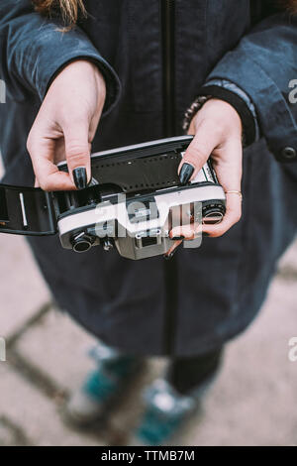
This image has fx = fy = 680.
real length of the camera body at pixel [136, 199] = 13.2 centimetres.
